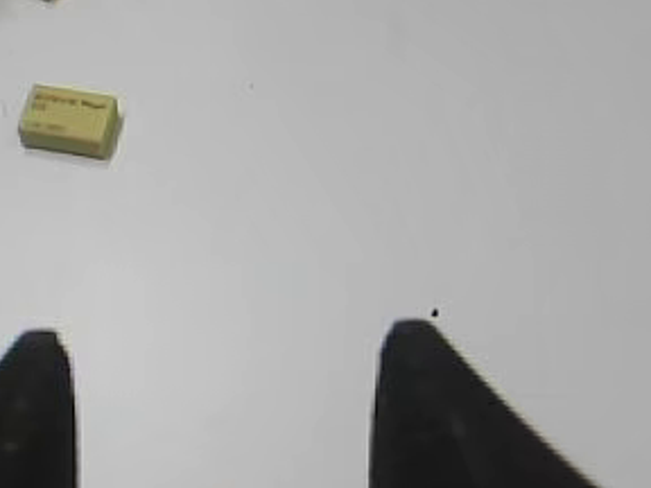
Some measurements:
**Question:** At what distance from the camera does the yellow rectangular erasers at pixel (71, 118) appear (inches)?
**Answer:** Around 14.5 inches.

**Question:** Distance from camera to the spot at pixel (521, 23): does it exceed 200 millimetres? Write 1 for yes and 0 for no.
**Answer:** 1

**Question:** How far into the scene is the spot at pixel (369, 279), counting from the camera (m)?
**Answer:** I'd say 0.356 metres.

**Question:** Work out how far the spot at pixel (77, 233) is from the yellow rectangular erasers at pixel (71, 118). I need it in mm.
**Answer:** roughly 41 millimetres

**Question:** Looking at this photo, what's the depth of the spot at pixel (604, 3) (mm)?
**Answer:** 418 millimetres or so.

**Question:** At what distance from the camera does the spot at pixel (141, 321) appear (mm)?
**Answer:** The depth is 345 millimetres.

